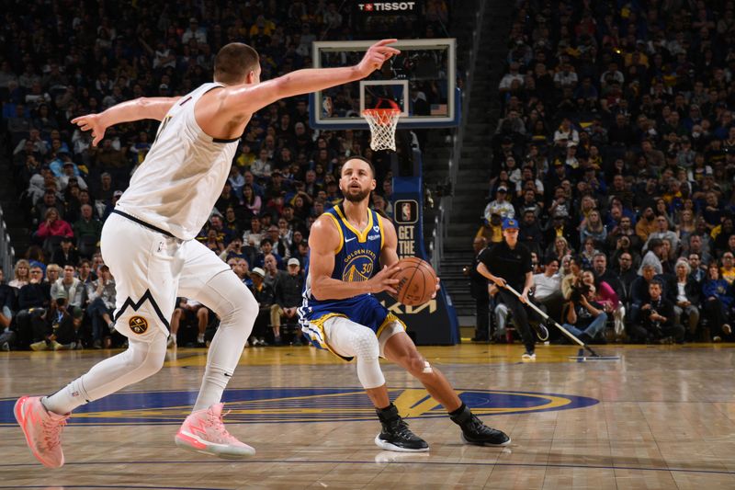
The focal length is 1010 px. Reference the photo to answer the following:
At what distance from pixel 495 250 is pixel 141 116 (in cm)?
823

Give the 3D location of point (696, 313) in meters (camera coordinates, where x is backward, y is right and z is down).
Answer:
(-15.22, 4.96, 1.02)

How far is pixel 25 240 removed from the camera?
1975 centimetres

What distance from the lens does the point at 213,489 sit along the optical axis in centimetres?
459

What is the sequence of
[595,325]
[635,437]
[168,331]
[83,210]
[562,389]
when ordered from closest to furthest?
[168,331], [635,437], [562,389], [595,325], [83,210]

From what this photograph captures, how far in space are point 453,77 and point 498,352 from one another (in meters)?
3.80

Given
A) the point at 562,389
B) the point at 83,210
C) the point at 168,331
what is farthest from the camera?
the point at 83,210

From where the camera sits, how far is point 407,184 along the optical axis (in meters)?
15.0

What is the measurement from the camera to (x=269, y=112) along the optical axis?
20.7 m

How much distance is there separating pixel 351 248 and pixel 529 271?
7.18 meters

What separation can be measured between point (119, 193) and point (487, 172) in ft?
24.0

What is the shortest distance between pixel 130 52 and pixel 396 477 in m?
19.0

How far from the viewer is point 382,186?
60.1 ft

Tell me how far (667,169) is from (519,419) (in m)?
12.1

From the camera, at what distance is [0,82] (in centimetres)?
2142

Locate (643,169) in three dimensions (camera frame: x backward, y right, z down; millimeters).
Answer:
(-18188, 4965, -1355)

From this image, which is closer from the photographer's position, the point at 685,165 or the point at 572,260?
the point at 572,260

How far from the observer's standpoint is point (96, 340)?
51.0ft

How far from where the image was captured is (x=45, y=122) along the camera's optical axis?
2038cm

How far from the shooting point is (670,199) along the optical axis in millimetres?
17531

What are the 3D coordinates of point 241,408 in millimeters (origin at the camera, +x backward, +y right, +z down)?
(-7828, -978, 1266)

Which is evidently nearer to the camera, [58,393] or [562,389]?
[58,393]

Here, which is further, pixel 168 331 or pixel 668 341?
pixel 668 341
